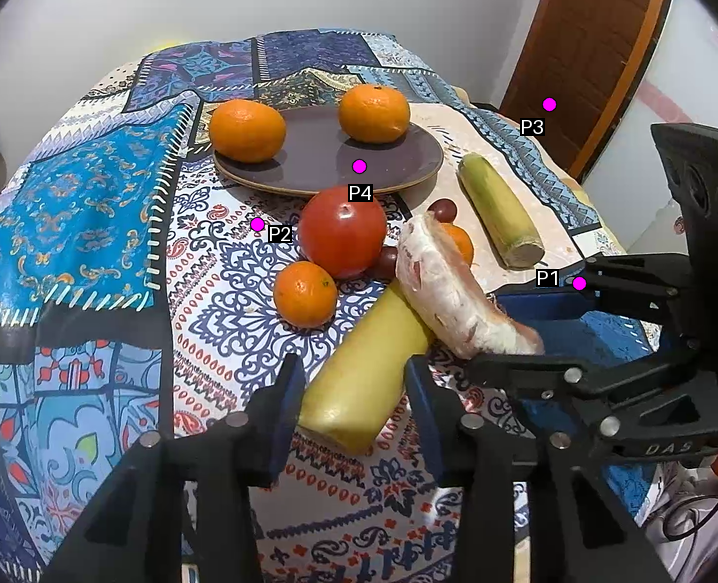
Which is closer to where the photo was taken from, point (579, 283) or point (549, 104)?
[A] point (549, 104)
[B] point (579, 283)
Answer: [B]
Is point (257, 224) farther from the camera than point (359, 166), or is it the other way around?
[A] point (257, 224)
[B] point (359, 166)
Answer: [B]
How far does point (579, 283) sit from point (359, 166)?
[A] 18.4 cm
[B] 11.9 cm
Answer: [A]
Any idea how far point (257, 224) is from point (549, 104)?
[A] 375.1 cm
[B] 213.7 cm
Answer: [B]
